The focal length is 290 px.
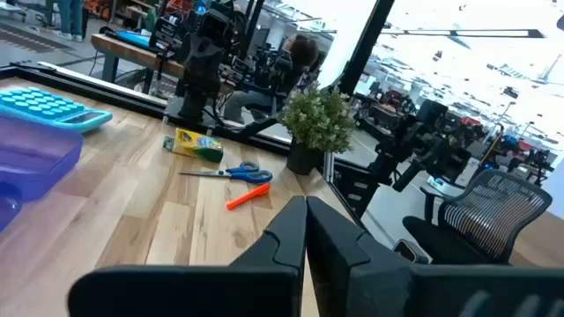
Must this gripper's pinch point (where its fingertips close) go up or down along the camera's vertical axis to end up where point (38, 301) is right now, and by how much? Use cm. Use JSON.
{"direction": "down", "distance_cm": 9.7}

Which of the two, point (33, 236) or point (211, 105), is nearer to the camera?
point (33, 236)

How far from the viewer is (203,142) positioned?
0.609 meters

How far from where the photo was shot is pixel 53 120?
0.466 m

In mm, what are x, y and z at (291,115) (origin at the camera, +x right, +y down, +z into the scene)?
(17, -102, 651)

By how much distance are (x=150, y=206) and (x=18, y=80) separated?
486 mm

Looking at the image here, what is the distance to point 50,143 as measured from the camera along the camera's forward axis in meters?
0.403

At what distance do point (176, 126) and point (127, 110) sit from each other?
0.119 metres

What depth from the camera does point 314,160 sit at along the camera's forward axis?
712mm

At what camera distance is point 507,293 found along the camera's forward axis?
0.117 feet

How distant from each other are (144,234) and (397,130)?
782 mm

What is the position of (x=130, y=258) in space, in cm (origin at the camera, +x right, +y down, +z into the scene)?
(-16.5, 10.6, 30.6)

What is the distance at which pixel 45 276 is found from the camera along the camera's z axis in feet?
0.831

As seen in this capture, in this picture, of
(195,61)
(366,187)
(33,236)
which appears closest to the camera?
(33,236)

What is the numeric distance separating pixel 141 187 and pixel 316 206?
0.405 m

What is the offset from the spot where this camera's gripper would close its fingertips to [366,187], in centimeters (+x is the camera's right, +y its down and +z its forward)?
(25.3, 6.5, 79.9)

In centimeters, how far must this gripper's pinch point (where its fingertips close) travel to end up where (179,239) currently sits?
30.0

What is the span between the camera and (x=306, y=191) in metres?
0.647

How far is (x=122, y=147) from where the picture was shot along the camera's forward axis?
514mm

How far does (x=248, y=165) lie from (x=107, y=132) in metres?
0.285

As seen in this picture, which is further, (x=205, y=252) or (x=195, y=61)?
(x=195, y=61)

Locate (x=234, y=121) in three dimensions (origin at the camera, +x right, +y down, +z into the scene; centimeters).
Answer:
(-13.1, -10.4, 76.9)

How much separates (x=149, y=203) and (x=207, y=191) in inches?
4.20

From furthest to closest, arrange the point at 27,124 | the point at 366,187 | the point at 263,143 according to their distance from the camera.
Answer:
the point at 366,187, the point at 263,143, the point at 27,124

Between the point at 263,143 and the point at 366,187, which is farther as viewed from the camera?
the point at 366,187

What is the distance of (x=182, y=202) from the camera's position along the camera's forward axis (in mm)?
436

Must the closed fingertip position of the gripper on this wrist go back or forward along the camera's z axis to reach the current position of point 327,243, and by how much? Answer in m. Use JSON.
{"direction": "back", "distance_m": 0.037}
